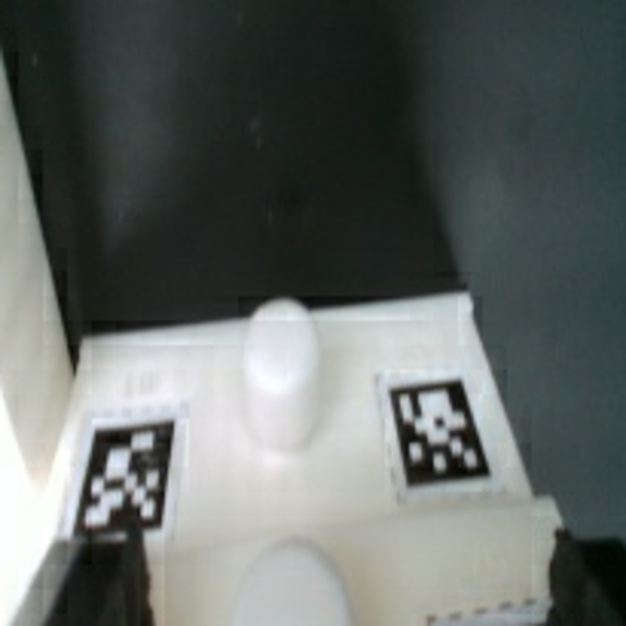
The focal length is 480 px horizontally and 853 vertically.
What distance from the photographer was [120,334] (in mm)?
140

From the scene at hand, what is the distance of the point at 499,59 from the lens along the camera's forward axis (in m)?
0.122

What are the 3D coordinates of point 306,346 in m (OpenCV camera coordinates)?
(-0.001, 0.004, 0.111)

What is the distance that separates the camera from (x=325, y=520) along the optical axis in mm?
111

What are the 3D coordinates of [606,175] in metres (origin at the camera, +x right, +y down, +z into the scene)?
(0.083, -0.022, 0.137)

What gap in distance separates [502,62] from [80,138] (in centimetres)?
10.6

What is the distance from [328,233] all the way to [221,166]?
3.1cm

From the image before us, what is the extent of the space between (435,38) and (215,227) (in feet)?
0.206

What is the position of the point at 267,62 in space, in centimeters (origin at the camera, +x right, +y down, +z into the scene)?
(-1.1, -3.4, 11.7)

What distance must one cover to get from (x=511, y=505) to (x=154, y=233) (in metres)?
0.095

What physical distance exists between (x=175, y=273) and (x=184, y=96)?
0.030 meters

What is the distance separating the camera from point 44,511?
0.374 feet

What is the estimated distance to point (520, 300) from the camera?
149 millimetres

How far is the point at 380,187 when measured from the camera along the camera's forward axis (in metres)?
0.131

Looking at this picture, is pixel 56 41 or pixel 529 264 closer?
pixel 56 41

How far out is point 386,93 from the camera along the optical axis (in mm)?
122

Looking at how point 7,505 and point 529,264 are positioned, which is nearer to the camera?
point 7,505

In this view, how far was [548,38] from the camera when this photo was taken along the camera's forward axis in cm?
12.1

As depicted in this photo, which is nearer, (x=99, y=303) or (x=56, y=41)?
(x=56, y=41)

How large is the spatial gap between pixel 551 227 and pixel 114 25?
121 millimetres

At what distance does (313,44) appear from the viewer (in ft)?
0.381
